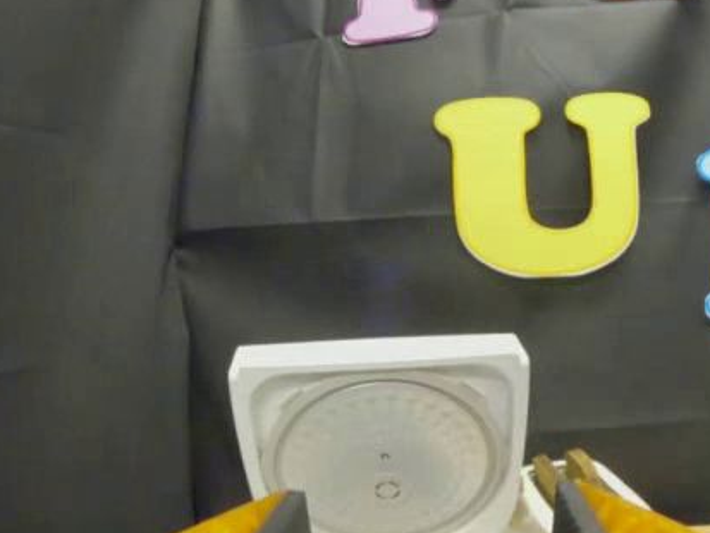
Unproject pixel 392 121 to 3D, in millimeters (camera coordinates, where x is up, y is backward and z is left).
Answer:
(299, -962, -64)

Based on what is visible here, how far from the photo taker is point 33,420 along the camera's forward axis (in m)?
0.731

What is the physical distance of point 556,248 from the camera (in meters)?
0.851

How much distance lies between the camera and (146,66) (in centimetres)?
99.6

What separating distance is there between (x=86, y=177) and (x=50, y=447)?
0.515m

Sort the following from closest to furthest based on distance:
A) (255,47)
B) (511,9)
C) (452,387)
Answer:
(452,387), (511,9), (255,47)

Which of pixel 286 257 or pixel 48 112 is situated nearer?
pixel 48 112

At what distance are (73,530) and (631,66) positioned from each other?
1316 mm

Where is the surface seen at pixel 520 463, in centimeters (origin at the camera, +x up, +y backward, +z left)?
(-21.8, -48.1, -15.4)

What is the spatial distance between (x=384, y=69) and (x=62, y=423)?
910 mm

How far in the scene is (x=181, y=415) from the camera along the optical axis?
1027 mm

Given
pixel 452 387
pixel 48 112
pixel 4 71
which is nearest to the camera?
pixel 452 387

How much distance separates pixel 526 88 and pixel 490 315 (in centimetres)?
45.4

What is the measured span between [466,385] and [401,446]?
94 millimetres

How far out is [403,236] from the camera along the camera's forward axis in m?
0.948

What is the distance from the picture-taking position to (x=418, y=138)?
94.4 centimetres

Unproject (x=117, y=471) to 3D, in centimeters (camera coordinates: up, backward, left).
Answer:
(-41.2, -85.7, 43.7)

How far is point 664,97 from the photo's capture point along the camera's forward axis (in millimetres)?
783

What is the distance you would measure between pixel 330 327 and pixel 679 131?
73.0 cm

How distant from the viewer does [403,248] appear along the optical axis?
0.948 m

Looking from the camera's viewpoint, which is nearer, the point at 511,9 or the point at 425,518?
the point at 425,518

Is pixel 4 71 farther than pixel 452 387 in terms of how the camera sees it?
Yes

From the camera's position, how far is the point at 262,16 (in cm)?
107.4
